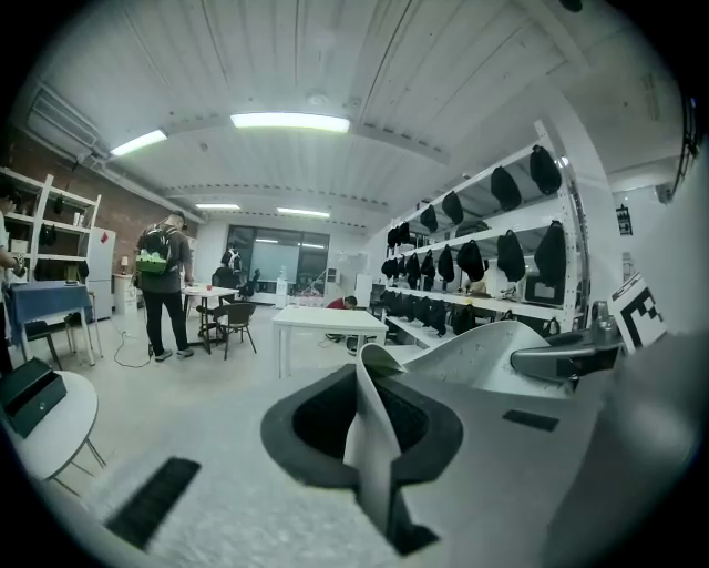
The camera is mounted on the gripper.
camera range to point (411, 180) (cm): 257
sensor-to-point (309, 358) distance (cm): 203
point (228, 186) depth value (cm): 289
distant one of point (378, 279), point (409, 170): point (378, 279)
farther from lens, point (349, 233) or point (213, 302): point (349, 233)
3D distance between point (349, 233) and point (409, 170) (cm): 282
